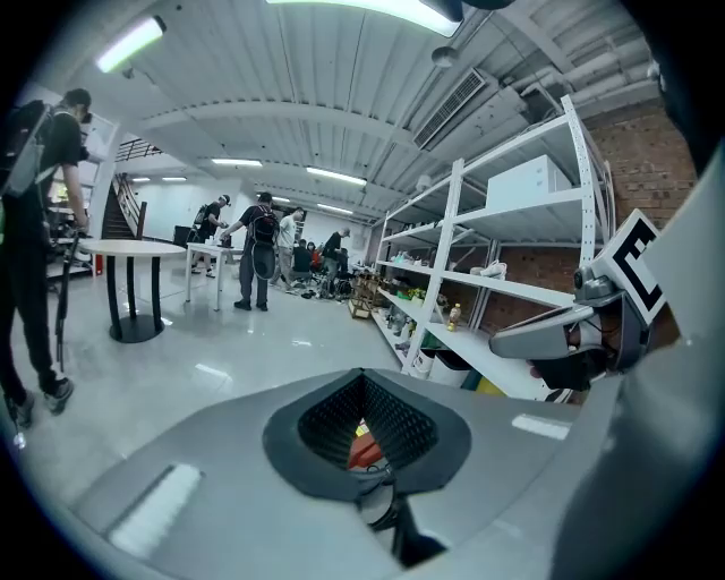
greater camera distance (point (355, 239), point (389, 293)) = point (355, 239)
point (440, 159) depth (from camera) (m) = 1.88
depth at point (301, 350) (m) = 1.52
